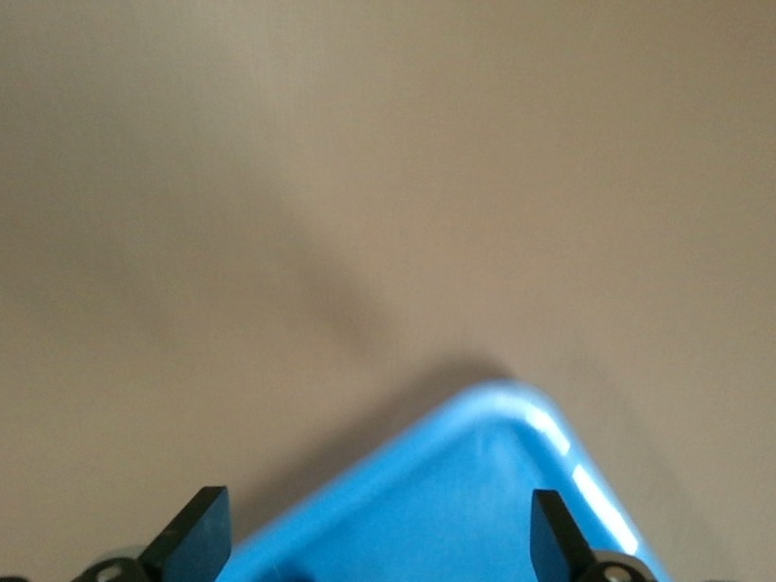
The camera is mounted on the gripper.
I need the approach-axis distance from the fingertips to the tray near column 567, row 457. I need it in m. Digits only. 0.082
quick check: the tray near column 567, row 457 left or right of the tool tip right
